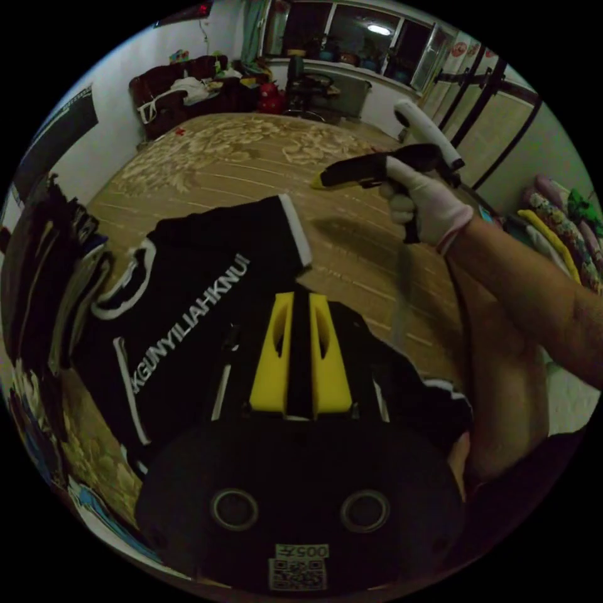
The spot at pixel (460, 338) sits 31.0 cm from the camera.
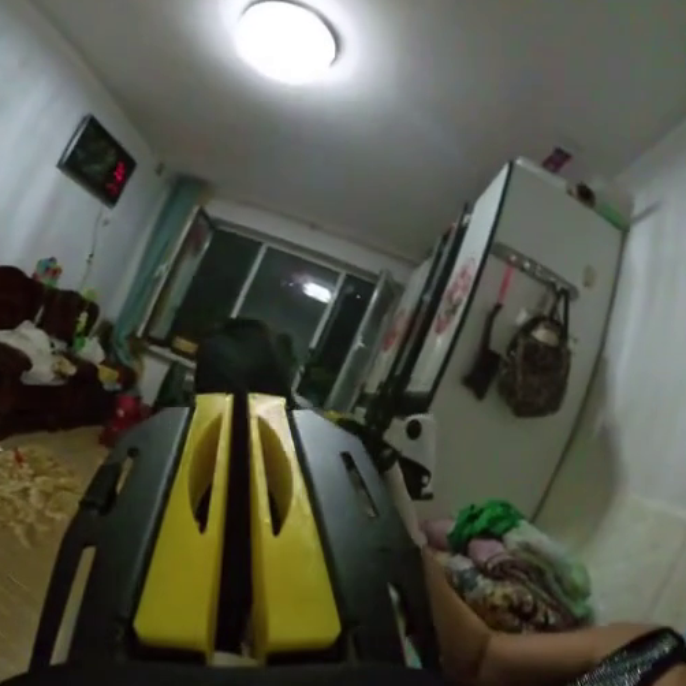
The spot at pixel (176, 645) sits 4.6 cm from the camera.
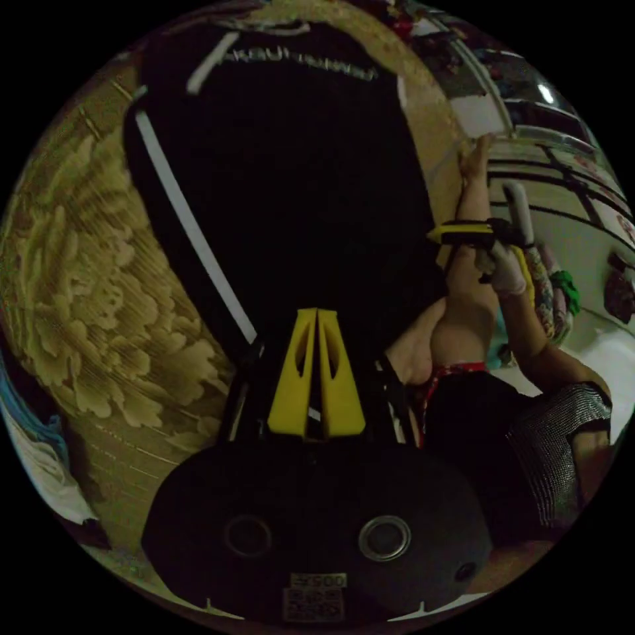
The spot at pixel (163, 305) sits 14.8 cm from the camera.
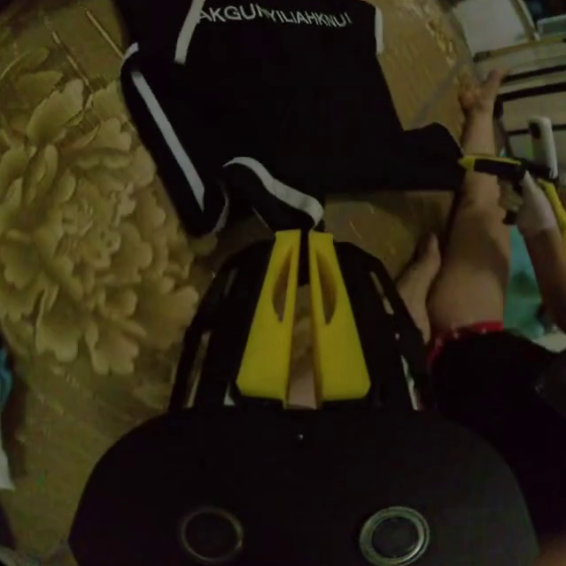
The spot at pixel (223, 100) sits 26.0 cm from the camera.
